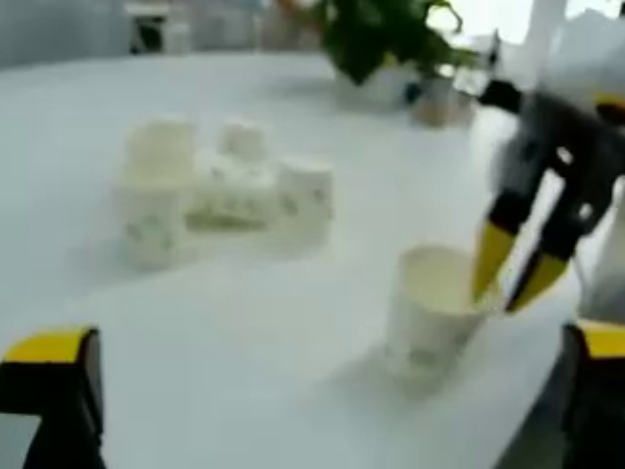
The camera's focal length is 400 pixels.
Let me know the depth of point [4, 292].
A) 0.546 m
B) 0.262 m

B

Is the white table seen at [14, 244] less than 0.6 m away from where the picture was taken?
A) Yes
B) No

A

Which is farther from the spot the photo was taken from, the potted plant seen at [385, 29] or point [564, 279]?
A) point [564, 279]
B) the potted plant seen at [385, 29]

B

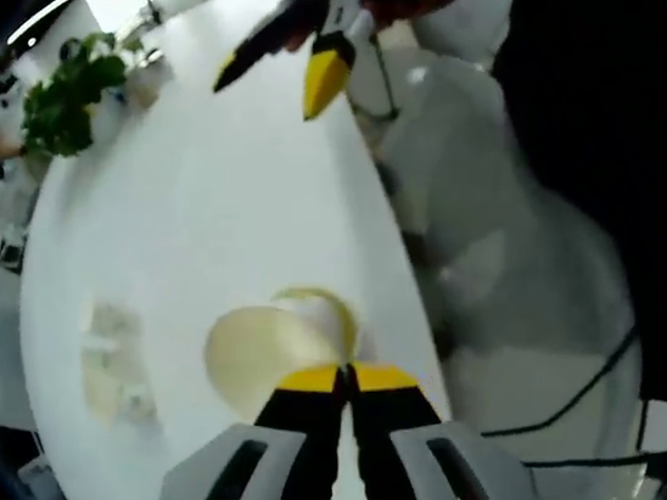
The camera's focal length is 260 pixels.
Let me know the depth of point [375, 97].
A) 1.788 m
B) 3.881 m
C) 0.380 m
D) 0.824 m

D

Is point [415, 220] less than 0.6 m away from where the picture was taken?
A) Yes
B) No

A

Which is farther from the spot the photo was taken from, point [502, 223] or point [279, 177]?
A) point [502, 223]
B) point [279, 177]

B

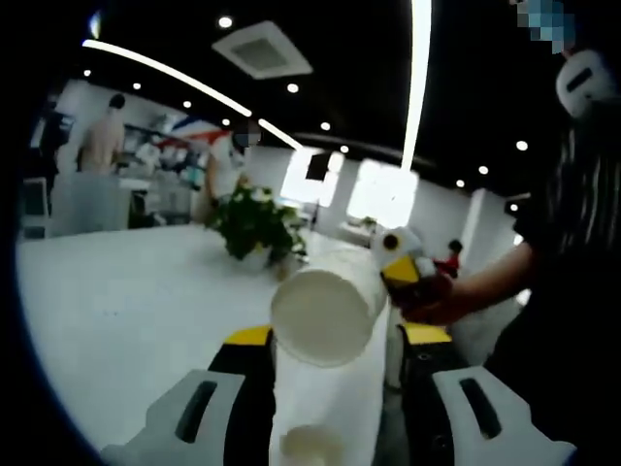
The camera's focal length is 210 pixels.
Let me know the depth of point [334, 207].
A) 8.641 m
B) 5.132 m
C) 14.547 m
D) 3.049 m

B

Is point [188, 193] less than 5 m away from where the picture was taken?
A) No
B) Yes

B

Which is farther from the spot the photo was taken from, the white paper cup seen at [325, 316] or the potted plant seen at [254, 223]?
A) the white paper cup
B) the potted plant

B

